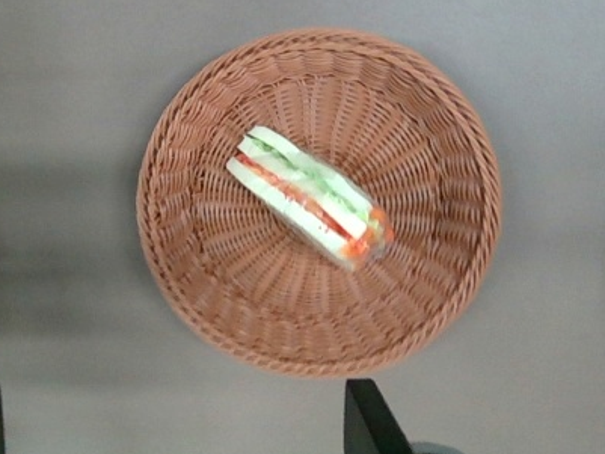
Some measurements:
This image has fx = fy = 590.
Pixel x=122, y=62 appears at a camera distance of 0.490 metres.
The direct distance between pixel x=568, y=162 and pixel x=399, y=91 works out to 0.168 metres.
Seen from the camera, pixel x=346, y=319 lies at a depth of 0.547 metres.
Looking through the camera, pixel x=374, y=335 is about 0.532 metres away.
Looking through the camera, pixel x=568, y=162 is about 0.527 metres away.
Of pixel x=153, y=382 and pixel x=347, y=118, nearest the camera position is pixel x=347, y=118.
